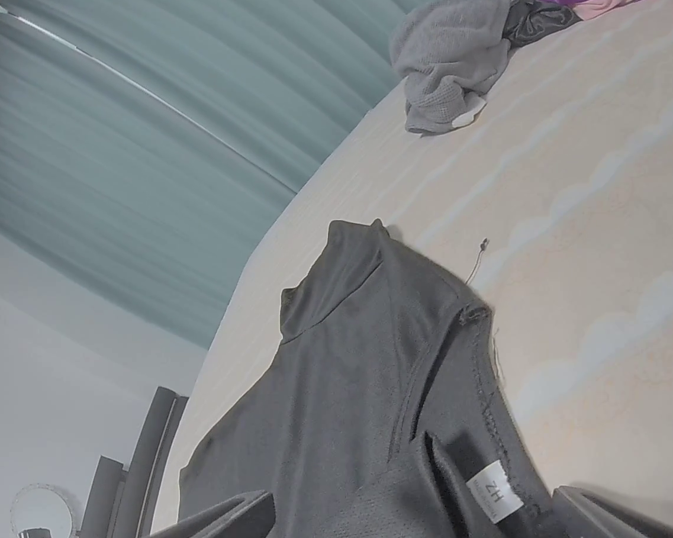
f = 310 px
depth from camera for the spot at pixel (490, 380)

11.1 cm

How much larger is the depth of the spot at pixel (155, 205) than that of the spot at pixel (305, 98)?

39.5 cm

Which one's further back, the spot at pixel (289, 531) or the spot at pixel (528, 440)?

The spot at pixel (289, 531)

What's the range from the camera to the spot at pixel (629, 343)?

7.3 cm

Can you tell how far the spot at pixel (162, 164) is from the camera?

167.1 cm

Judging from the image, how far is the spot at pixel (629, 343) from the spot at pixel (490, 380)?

5.8 cm

